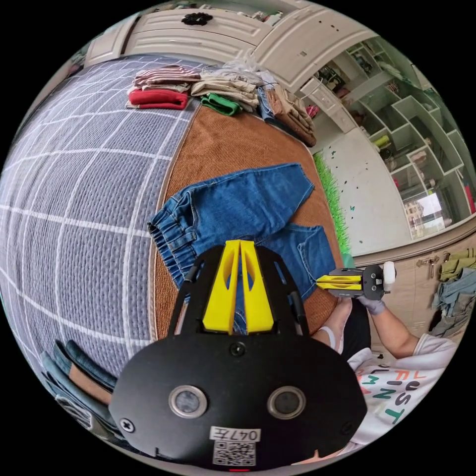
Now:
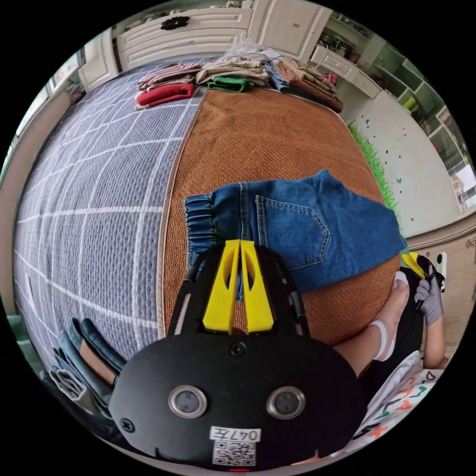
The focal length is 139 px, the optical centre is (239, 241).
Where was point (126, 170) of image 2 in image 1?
[111, 183]
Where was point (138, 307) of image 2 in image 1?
[130, 328]
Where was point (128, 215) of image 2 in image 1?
[114, 236]
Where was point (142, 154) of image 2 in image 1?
[128, 167]
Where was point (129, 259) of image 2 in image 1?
[118, 282]
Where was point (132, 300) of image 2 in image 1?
[123, 322]
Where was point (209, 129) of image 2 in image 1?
[197, 154]
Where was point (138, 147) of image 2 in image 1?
[123, 156]
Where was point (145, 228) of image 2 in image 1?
[134, 252]
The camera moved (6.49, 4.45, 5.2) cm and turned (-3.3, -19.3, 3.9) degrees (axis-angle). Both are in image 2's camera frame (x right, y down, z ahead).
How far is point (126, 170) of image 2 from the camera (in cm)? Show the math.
In image 1: (111, 183)
Lens distortion: too large to triangulate
Depth ≈ 26.1 cm
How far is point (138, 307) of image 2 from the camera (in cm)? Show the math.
In image 1: (130, 328)
Lens distortion: too large to triangulate
Depth ≈ 20.2 cm
